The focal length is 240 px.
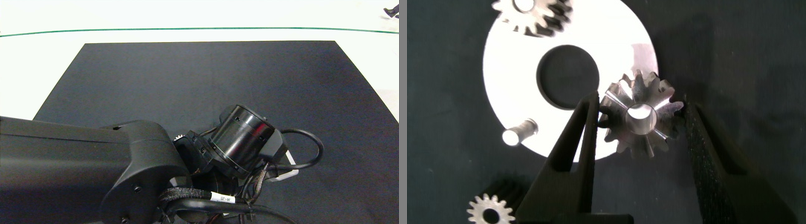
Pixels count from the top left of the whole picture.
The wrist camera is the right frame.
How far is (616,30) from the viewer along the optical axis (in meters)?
0.165

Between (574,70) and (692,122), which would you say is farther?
(574,70)

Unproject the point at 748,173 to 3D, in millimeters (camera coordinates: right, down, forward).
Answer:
(45, 20, 74)

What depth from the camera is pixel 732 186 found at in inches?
2.77

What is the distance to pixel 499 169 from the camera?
218 millimetres

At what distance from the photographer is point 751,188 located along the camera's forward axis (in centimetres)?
6.9

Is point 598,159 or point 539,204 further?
point 598,159

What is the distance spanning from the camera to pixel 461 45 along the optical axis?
0.195 metres

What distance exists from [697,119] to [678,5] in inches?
4.03

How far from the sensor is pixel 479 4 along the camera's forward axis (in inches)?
7.26

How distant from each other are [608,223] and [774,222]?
0.044m

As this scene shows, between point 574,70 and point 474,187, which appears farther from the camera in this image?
point 474,187

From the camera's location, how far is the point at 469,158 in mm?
220

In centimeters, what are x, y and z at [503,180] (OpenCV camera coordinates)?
(-9.0, 6.1, 21.9)

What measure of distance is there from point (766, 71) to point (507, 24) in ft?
0.619

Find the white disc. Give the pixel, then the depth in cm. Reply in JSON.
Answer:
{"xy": [516, 71], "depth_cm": 18.3}

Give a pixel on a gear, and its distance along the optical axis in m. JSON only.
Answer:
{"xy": [639, 115], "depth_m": 0.113}

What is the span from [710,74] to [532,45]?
13.2cm

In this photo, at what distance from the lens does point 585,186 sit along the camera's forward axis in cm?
7.5
